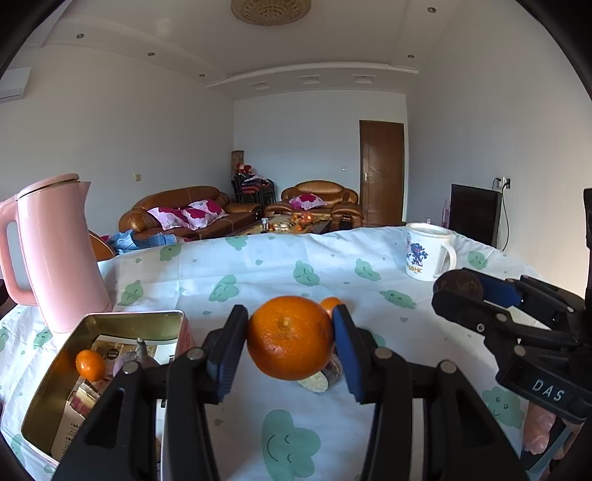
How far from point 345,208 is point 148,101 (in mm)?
3342

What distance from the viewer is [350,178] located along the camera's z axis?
403.9cm

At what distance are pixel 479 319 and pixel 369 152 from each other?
444.7 cm

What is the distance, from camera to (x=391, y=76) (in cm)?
268.2

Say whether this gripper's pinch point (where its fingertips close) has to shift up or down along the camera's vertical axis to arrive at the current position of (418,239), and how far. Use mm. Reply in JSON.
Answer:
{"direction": "up", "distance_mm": 60}

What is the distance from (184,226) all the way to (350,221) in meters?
2.272

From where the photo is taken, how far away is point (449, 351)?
200 mm

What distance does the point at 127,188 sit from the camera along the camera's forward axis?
214.5 centimetres

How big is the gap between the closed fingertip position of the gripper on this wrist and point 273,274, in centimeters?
27.7

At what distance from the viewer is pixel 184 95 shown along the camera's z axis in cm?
270.2

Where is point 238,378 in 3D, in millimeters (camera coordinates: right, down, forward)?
(-50, 123, 194)

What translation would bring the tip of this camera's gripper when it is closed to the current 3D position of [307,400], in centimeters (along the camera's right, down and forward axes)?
(1.6, 9.6, 3.8)

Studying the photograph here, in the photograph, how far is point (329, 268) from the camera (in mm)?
428

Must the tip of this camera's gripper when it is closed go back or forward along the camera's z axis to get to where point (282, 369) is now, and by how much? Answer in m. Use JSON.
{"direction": "back", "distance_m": 0.034}

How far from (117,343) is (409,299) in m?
0.426

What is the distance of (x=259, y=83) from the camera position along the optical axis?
3.333 metres

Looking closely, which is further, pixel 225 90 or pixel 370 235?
pixel 225 90

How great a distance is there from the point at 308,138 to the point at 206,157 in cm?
196.6

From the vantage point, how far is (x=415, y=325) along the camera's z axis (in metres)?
0.256

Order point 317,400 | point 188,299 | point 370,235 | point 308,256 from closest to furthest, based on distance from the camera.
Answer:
point 317,400 < point 188,299 < point 308,256 < point 370,235

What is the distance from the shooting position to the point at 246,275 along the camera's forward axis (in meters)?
0.395

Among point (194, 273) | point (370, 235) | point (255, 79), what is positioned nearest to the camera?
point (194, 273)

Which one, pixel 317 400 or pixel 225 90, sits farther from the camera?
pixel 225 90

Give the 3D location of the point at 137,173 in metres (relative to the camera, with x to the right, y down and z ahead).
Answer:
(-1.919, -1.005, 2.263)

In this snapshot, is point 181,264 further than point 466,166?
No

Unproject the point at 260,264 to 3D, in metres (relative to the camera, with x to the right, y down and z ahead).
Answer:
(-0.054, 0.020, 0.411)

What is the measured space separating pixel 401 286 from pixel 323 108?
4466 millimetres
